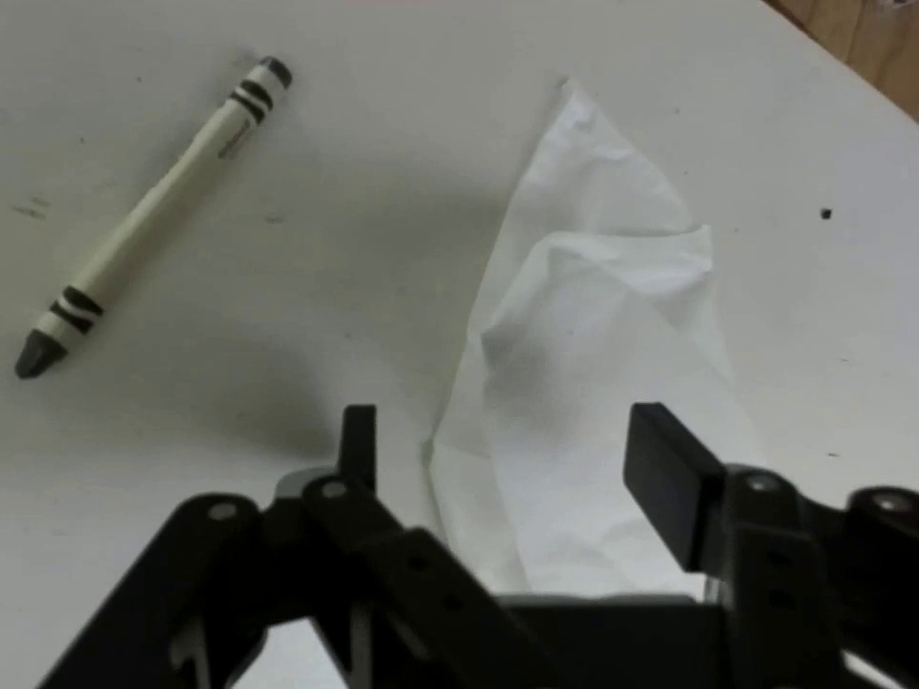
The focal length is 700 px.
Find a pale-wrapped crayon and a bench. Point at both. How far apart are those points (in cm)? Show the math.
Pale-wrapped crayon: pixel (151, 211), depth: about 15.3 cm
Bench: pixel (2, 527), depth: about 14.3 cm
Difference in the image plane: about 7.2 cm
Depth difference = 15.3 - 14.3 = 1.0 cm
Distance = sqrt(difference in the image plane^2 + depth difference^2) = sqrt(7.2^2 + 1.0^2) = 7.3 cm
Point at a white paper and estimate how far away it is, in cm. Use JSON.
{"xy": [593, 373], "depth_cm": 21.6}
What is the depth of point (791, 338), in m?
0.26
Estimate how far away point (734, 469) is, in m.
0.13
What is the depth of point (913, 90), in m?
0.37
